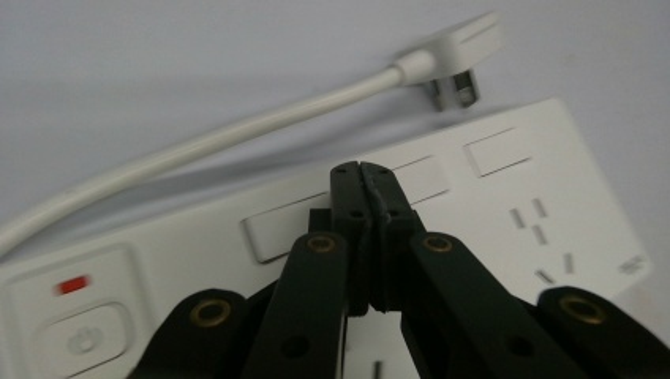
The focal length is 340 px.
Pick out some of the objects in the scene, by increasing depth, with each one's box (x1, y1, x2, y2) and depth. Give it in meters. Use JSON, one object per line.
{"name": "white power strip", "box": [0, 99, 651, 379], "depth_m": 0.135}
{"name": "white power plug", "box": [393, 13, 502, 109], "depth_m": 0.135}

